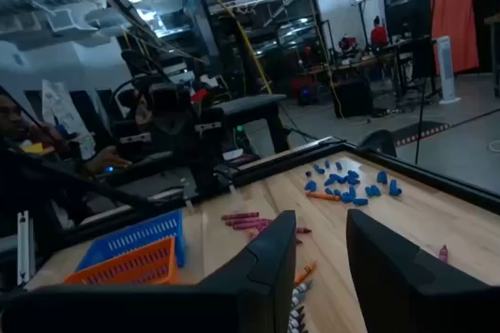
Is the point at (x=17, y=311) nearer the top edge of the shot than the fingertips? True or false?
false
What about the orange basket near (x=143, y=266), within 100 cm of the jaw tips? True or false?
true
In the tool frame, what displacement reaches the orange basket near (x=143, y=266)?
left: 22.8 cm, down: 23.2 cm and forward: 26.7 cm
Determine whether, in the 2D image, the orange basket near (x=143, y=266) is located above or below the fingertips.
below
